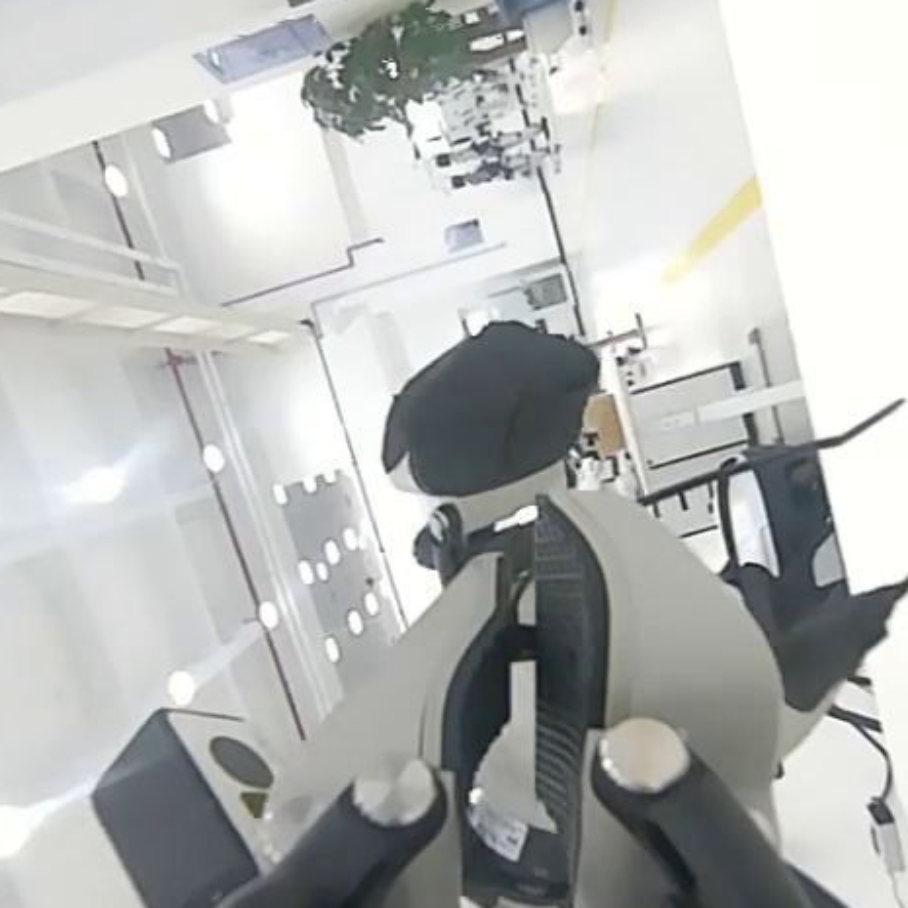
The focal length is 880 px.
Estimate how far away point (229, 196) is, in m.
6.453
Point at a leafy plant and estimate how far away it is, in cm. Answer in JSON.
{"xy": [411, 53], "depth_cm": 520.3}
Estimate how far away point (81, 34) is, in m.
4.566
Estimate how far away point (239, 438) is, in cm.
676.0
